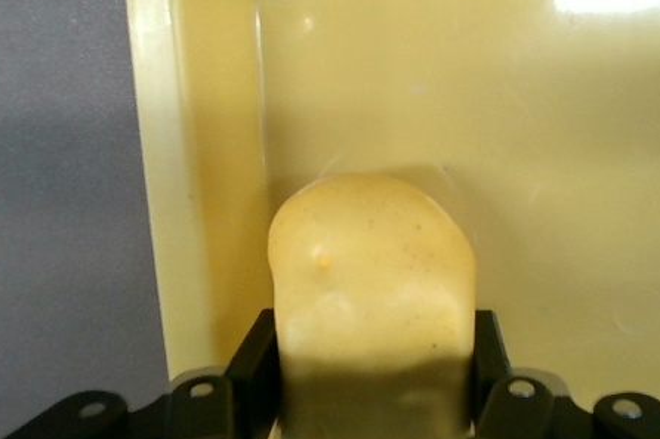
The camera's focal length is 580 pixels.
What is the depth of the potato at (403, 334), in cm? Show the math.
Actual size ≈ 4.6 cm
Edge pixels: (277, 334), (474, 334)
Size in pixels = 474 - 277 = 197 px
Depth = focal length · actual size / size in pixels = 580 · 4.6 / 197 = 13.5 cm
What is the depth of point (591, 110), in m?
0.18
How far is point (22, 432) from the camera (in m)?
0.10
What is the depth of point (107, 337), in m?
0.20
